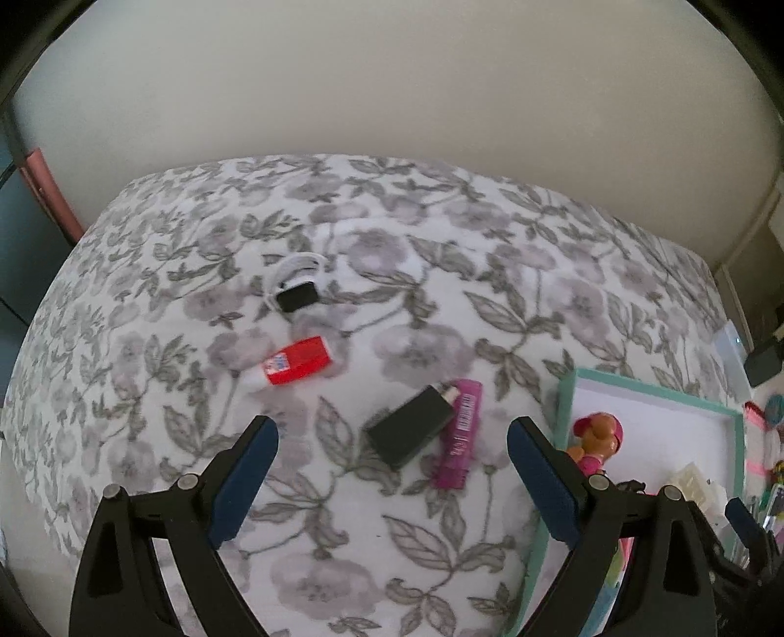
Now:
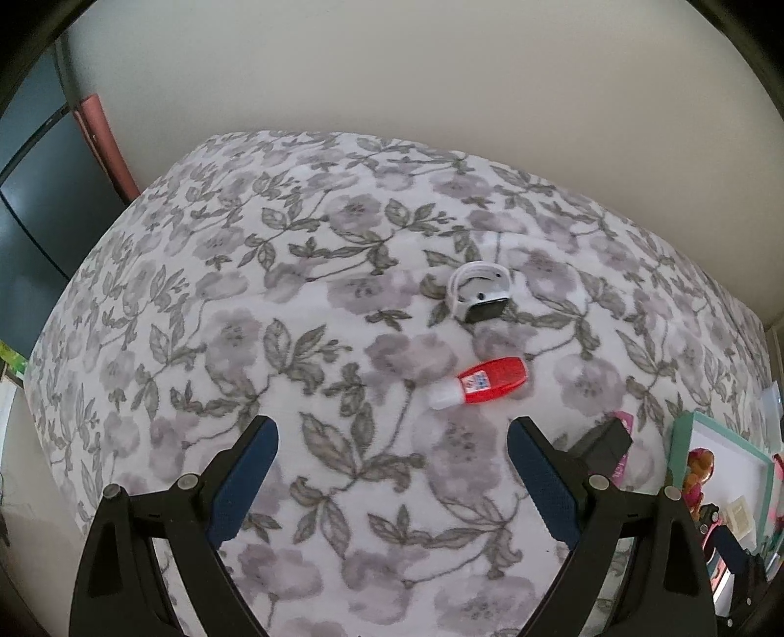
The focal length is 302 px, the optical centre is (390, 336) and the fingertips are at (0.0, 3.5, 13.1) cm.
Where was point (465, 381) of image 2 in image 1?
[266, 364]
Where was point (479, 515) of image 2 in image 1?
[296, 491]
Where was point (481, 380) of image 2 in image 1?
[281, 362]
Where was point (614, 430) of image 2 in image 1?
[417, 402]
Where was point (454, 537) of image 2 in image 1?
[275, 511]
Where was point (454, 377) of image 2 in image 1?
[262, 362]
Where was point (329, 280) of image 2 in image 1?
[188, 296]
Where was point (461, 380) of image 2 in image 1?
[264, 364]
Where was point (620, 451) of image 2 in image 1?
[430, 424]
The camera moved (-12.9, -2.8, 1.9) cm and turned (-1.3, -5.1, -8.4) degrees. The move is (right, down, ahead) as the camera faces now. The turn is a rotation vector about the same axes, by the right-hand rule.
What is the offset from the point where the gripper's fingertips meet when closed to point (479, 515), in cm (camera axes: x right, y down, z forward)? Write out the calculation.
Match in image 1: (296, 491)
Lens distortion: too large to triangulate
Depth: about 17.8 cm
Right of the camera: about 6.3 cm
Down from the camera: about 12.5 cm
Offset = (right, down, depth) - fingertips = (6.3, 12.5, 17.8) - (0.0, 3.5, 13.1) = (6.3, 9.0, 4.7) cm
Between the fingers? no
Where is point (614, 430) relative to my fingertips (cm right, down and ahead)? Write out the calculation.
Match in image 1: (417, 402)
Lens distortion: too large to triangulate
Depth: about 16.3 cm
Right of the camera: about 15.9 cm
Down from the camera: about 6.7 cm
Offset = (right, down, depth) - fingertips = (15.9, 6.7, 16.3) - (0.0, 3.5, 13.1) = (15.9, 3.2, 3.2) cm
Between the fingers? no
